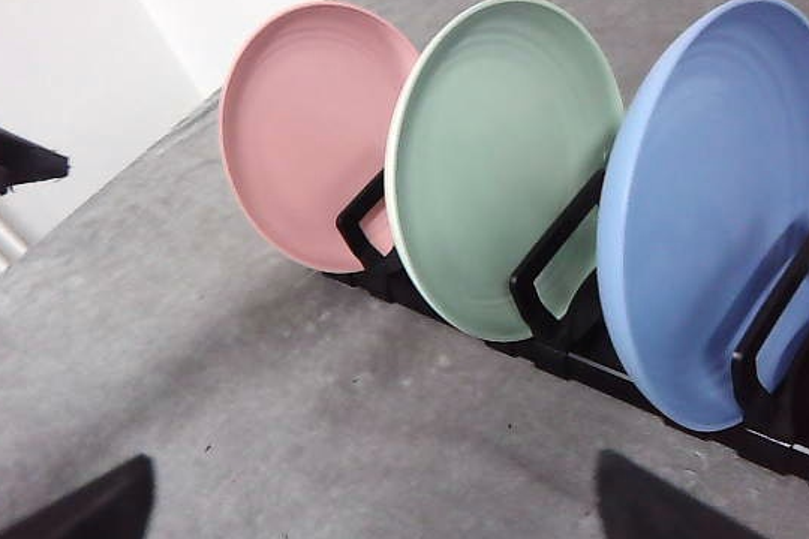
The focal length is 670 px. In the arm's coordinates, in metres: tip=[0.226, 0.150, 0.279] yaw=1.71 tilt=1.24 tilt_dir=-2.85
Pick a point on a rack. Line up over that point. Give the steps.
Rack: pixel (790, 430)
Spot straight below the gripper: below the picture
Gap right in the picture ≈ 0.124 m
Gap up in the picture ≈ 0.136 m
Picture right, in the arm's axes = (cos(yaw), sin(yaw)) = (cos(1.71), sin(1.71)) = (-0.139, 0.990)
Picture up, in the arm's axes = (-sin(yaw), cos(yaw)) = (-0.990, -0.139)
Move = gap right * picture right + gap up * picture up = 0.124 * (-0.139, 0.990) + 0.136 * (-0.990, -0.139) = (-0.152, 0.104) m
Target = tip + move = (0.226, 0.150) + (-0.152, 0.104) = (0.074, 0.254) m
Distance to move = sqrt((-0.152)^2 + 0.104^2) = 0.184 m
Already lined up (within 0.02 m)? 0.184 >= 0.02, so no
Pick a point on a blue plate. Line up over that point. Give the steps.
Blue plate: pixel (724, 172)
Spot straight below the gripper: below the picture
Gap right in the picture ≈ 0.133 m
Gap up in the picture ≈ 0.226 m
Picture right, in the arm's axes = (cos(yaw), sin(yaw)) = (cos(1.71), sin(1.71)) = (-0.139, 0.990)
Picture up, in the arm's axes = (-sin(yaw), cos(yaw)) = (-0.990, -0.139)
Move = gap right * picture right + gap up * picture up = 0.133 * (-0.139, 0.990) + 0.226 * (-0.990, -0.139) = (-0.242, 0.100) m
Target = tip + move = (0.226, 0.150) + (-0.242, 0.100) = (-0.016, 0.250) m
Distance to move = sqrt((-0.242)^2 + 0.100^2) = 0.262 m
Already lined up (within 0.02 m)? 0.262 >= 0.02, so no
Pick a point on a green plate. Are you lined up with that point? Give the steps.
Green plate: pixel (507, 116)
Spot straight below the gripper: below the picture
Gap right in the picture ≈ 0.042 m
Gap up in the picture ≈ 0.318 m
Picture right, in the arm's axes = (cos(yaw), sin(yaw)) = (cos(1.71), sin(1.71)) = (-0.139, 0.990)
Picture up, in the arm's axes = (-sin(yaw), cos(yaw)) = (-0.990, -0.139)
Move = gap right * picture right + gap up * picture up = 0.042 * (-0.139, 0.990) + 0.318 * (-0.990, -0.139) = (-0.321, -0.003) m
Target = tip + move = (0.226, 0.150) + (-0.321, -0.003) = (-0.095, 0.147) m
Distance to move = sqrt((-0.321)^2 + (-0.003)^2) = 0.321 m
Lined up (within 0.02 m)? 0.321 >= 0.02, so no
